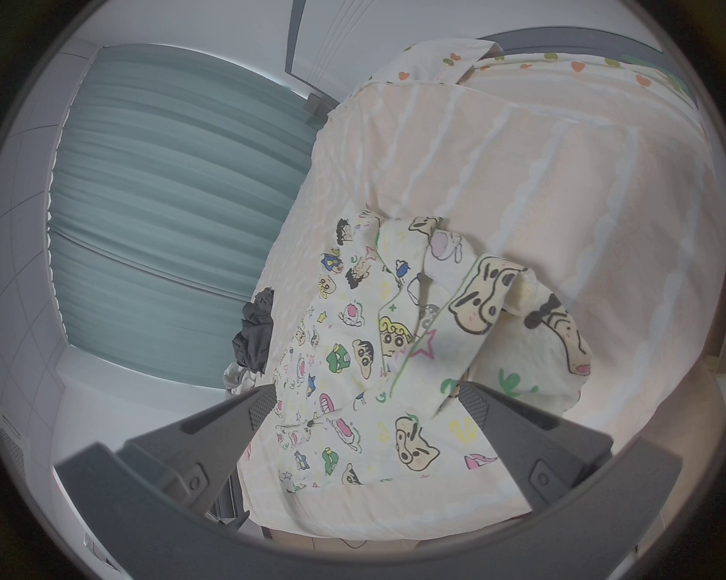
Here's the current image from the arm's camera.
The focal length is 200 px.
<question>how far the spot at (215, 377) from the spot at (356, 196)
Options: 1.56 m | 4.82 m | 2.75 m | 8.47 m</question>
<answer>2.75 m</answer>
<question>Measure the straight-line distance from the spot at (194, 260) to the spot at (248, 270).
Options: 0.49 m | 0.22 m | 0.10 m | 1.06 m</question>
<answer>0.49 m</answer>
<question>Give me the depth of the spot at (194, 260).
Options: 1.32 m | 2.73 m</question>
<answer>1.32 m</answer>
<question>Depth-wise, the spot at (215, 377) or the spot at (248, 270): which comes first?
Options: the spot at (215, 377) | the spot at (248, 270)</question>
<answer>the spot at (248, 270)</answer>
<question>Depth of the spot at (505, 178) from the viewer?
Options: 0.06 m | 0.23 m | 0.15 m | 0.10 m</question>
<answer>0.15 m</answer>
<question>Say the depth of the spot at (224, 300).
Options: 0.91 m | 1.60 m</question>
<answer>1.60 m</answer>
